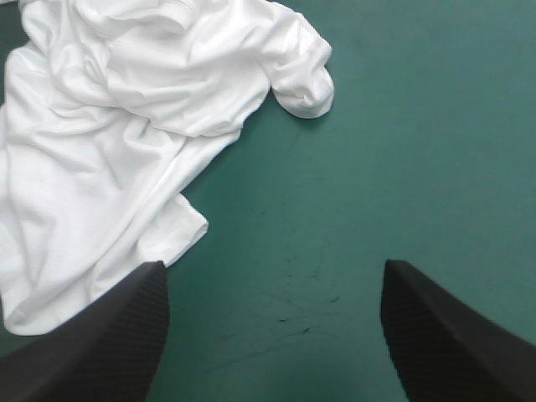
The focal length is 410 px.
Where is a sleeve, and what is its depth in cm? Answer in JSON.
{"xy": [291, 52], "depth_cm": 39.1}
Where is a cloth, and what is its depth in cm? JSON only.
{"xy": [127, 92], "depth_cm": 37.4}
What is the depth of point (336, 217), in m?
0.354
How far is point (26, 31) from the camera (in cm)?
44.2
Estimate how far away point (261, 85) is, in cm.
39.5
